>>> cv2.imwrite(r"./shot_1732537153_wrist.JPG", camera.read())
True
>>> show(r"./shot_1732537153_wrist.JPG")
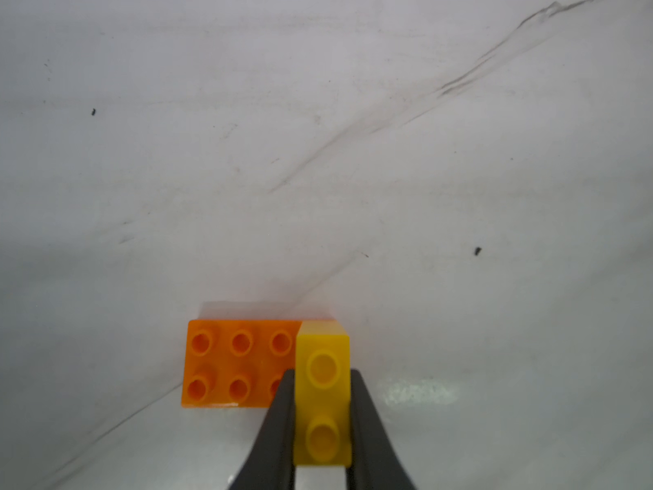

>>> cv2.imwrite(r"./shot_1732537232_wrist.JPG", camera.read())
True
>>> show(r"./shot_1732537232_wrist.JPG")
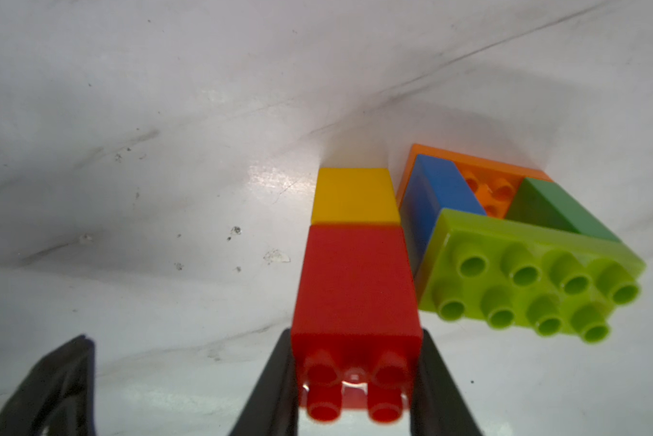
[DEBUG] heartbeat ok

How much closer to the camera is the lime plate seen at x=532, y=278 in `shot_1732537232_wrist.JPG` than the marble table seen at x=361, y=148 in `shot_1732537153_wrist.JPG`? 0.048 metres
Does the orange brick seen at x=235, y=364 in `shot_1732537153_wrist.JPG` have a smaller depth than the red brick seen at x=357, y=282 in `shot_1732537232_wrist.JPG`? No
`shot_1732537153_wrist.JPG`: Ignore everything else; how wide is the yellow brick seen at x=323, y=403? 0.016 metres
